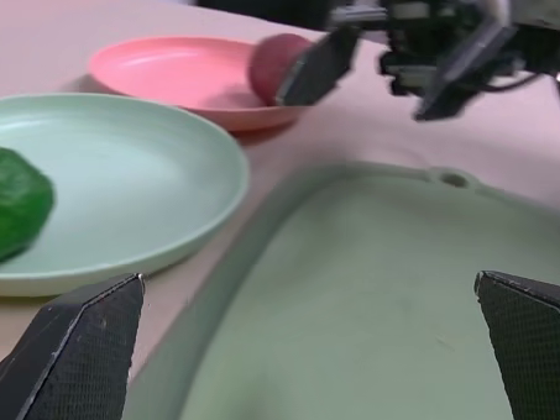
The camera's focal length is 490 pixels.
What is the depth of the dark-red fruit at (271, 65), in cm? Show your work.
Physical span ≈ 5.3 cm
Edge pixels: (255, 93), (290, 33)
Apparent span = √((290 − 255)² + (93 − 33)²) = 69 px
Depth = focal length × physical span ÷ apparent span = 490 × 5.3 ÷ 69 = 37.6 cm
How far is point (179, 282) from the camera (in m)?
0.219
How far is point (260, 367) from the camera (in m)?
0.184
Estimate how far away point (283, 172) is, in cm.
31.4
